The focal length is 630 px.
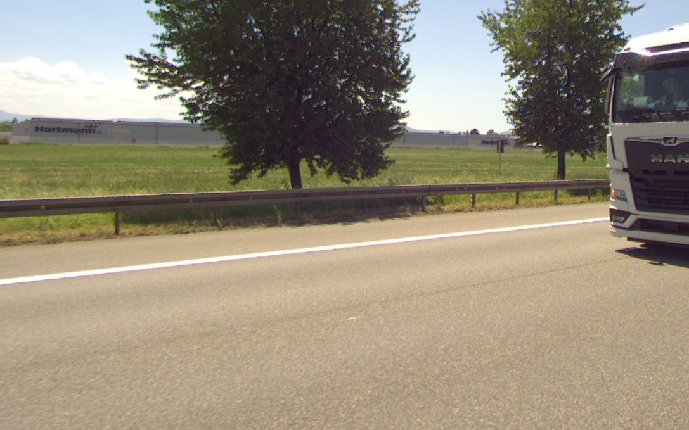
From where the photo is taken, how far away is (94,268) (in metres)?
8.98

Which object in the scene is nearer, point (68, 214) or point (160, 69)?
point (68, 214)

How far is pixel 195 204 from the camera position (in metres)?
13.4

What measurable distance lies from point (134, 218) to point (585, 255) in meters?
9.99

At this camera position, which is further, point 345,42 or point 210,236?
point 345,42

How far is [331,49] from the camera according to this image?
754 inches

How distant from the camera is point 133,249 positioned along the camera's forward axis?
405 inches

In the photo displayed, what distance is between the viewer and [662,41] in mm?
9323

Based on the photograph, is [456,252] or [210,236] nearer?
[456,252]

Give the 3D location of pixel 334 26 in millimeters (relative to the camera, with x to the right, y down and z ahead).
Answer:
(-327, -5687, 19478)

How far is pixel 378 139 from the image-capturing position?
23572 millimetres

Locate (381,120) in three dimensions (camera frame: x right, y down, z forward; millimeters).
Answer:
(1276, -3166, 21593)

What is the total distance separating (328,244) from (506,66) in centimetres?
2139

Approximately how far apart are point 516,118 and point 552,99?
7.24 ft

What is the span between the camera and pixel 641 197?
9638 millimetres

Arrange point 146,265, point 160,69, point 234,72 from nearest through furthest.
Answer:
point 146,265 → point 160,69 → point 234,72

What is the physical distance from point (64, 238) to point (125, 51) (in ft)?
22.3

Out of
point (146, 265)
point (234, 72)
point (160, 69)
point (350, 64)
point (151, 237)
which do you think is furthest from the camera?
point (350, 64)

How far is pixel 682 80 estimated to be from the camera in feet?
32.9

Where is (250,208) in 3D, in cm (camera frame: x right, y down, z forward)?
(-238, -18, 1650)

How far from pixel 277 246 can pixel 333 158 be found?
11341 millimetres

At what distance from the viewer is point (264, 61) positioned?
18.4 meters

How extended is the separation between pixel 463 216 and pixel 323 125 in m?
7.09
